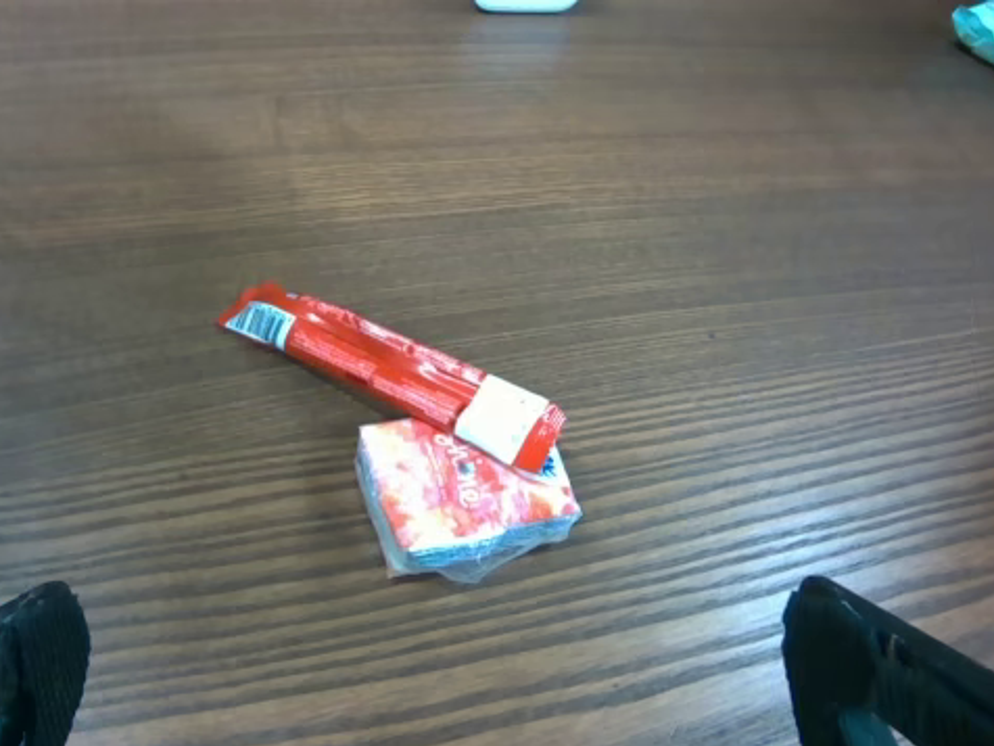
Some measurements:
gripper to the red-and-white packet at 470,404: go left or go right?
Right.
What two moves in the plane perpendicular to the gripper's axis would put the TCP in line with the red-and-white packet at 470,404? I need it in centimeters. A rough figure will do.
Right: 1 cm, then down: 5 cm.
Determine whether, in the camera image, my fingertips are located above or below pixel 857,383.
Below.
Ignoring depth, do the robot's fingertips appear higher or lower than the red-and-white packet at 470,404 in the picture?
Lower.
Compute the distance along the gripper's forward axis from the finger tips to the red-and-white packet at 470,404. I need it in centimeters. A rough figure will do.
15 cm.
